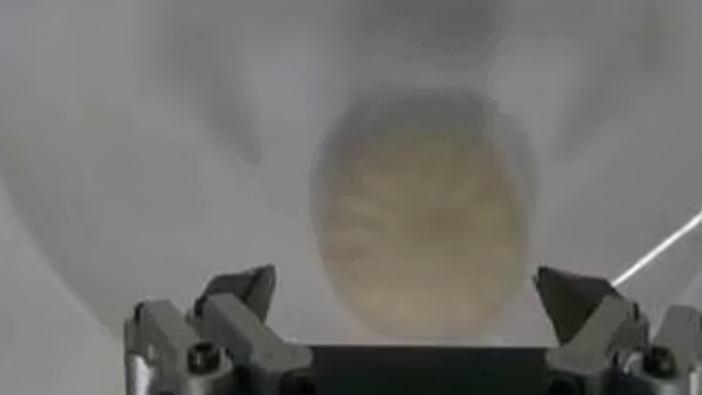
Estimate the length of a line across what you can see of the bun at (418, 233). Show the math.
Real size ≈ 8.6 cm
Edge pixels: (318, 233), (526, 233)
Size in pixels = 526 − 318 = 208 px
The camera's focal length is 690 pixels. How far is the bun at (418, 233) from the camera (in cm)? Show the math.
Distance from the camera = focal length × real size ÷ size in pixels = 690 × 8.6 ÷ 208 = 28.5 cm
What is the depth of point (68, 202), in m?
0.271
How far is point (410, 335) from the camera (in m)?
0.279
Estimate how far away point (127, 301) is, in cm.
27.2
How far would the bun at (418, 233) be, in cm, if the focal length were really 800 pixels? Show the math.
Distance from the camera = focal length × real size ÷ size in pixels = 800 × 8.6 ÷ 208 = 33.1 cm
